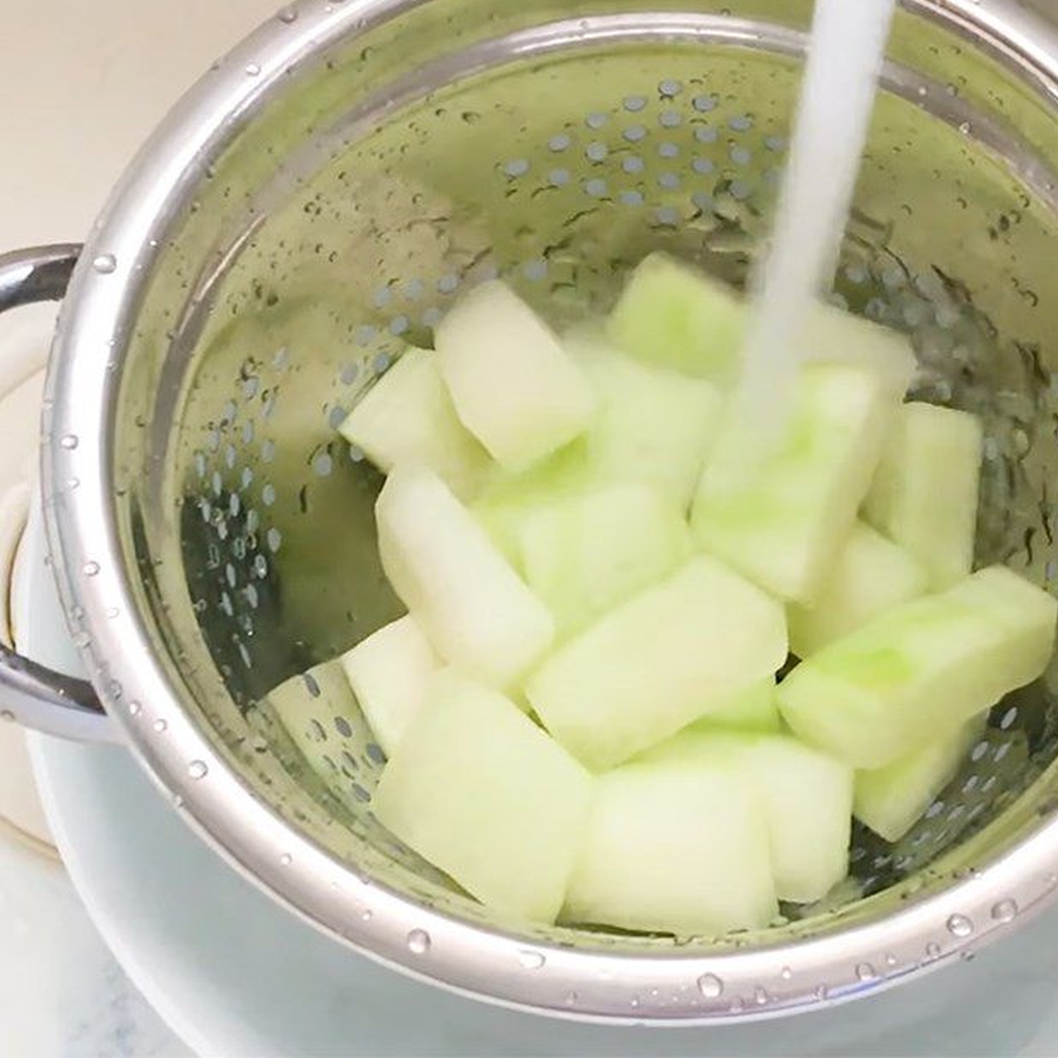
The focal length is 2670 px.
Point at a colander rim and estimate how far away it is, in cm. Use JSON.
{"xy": [683, 966], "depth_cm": 43.2}
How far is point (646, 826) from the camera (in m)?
0.494
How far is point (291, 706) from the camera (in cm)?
50.9
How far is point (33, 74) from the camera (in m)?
0.655
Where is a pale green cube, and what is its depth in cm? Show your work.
Position in the image: (920, 666)
Edge pixels: (793, 728), (1053, 605)
Size in the image = √((1053 − 793)² + (728 − 605)²) = 288 px
Real size ≈ 5.5 cm
Distance from the camera = focal length × real size / size in the image = 2670 × 5.5 / 288 = 51.0 cm
